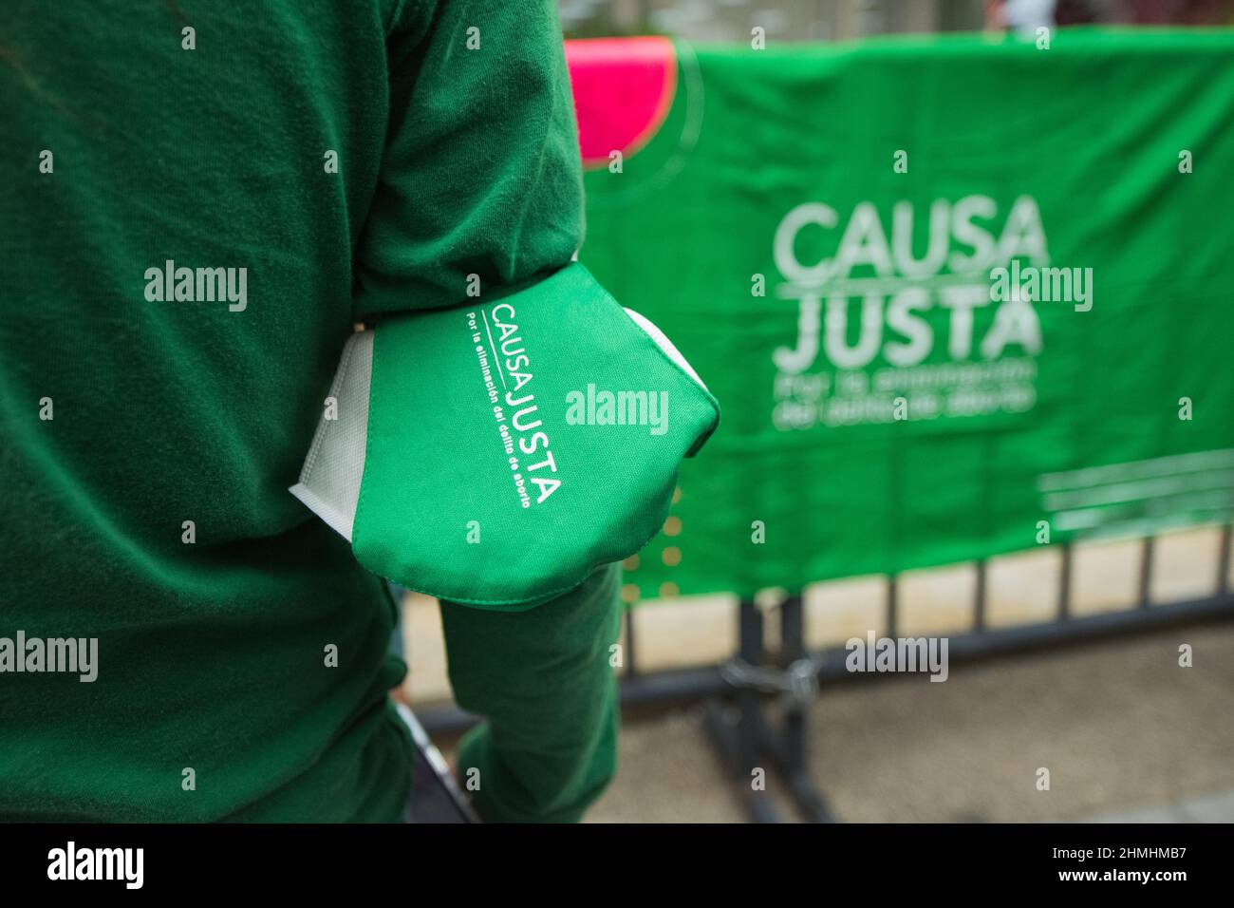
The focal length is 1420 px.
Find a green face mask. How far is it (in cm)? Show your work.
Position in the image: (506, 441)
Opposite edges: (299, 497), (706, 389)
Size in pixels = sqrt((706 - 299)**2 + (497 - 389)**2) = 421 px
True size ~ 20.0 cm
Distance from the camera = focal length * true size / size in pixels = 1420 * 20.0 / 421 = 67.5 cm
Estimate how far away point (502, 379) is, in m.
0.677
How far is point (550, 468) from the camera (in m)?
0.667
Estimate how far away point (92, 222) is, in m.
0.616
